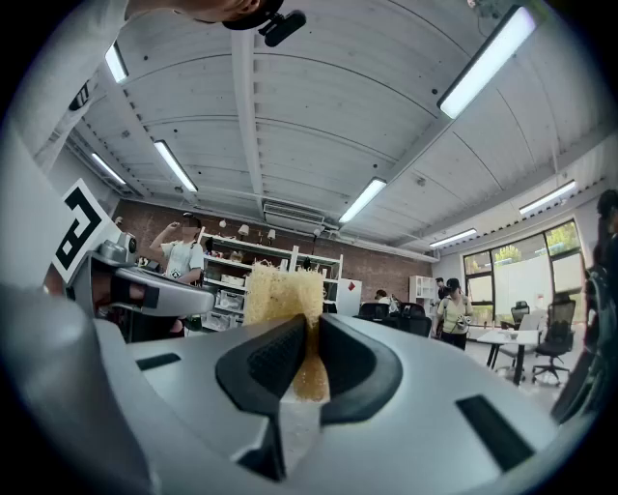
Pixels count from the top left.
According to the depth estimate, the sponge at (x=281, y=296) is ten centimetres from the camera.
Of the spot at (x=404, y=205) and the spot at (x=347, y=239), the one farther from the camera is the spot at (x=347, y=239).
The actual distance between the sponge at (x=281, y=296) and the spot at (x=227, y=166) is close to two hundred seventy-eight centimetres.
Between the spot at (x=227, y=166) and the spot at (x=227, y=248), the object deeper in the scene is the spot at (x=227, y=248).
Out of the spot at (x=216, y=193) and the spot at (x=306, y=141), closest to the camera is the spot at (x=306, y=141).
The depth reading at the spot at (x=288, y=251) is two hundred seventy-five centimetres.
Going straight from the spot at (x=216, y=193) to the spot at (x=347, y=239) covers three hundred twenty-four centimetres.
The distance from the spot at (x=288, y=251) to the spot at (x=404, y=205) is two hundred thirty-five centimetres.
